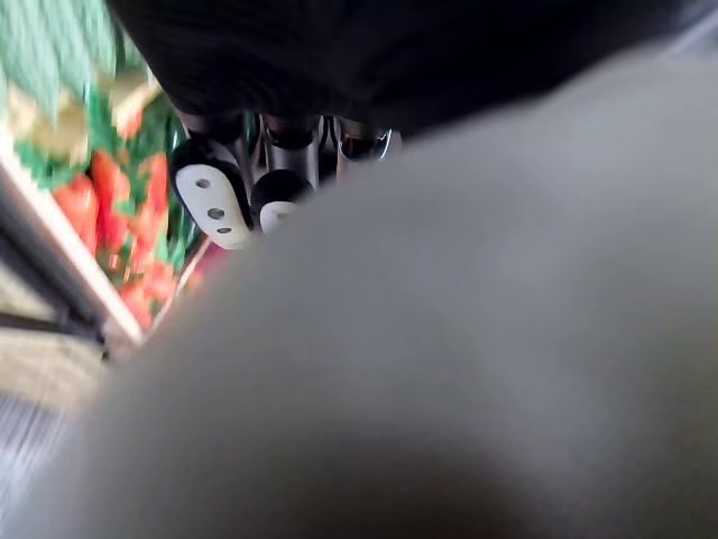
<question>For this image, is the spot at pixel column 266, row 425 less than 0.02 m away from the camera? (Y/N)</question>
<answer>N</answer>
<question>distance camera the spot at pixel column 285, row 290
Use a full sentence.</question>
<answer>In camera coordinates, the spot at pixel column 285, row 290 has a depth of 0.085 m.</answer>
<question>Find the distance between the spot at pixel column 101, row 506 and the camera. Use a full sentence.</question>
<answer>The estimated depth of the spot at pixel column 101, row 506 from the camera is 0.068 m.</answer>
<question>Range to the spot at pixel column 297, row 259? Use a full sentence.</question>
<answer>The z-distance from the camera to the spot at pixel column 297, row 259 is 0.090 m.</answer>
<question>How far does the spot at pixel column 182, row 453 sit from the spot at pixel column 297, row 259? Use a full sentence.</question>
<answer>distance from the spot at pixel column 297, row 259 to the spot at pixel column 182, row 453 is roughly 0.050 m</answer>
